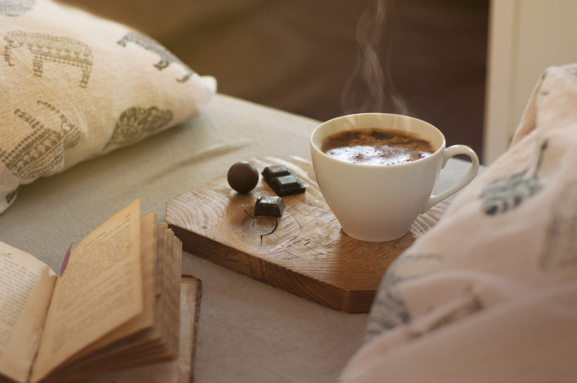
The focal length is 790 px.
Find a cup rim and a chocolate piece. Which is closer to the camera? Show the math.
Cup rim: at (378, 166), depth ≈ 50.3 cm
Chocolate piece: at (283, 181), depth ≈ 61.6 cm
Comparison: 50.3 < 61.6
Answer: cup rim
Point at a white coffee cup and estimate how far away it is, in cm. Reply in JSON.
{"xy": [384, 185], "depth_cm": 51.0}
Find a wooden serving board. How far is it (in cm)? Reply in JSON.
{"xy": [286, 240], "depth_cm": 55.0}
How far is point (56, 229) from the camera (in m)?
0.615
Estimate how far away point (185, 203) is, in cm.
60.1
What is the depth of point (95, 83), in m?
0.686
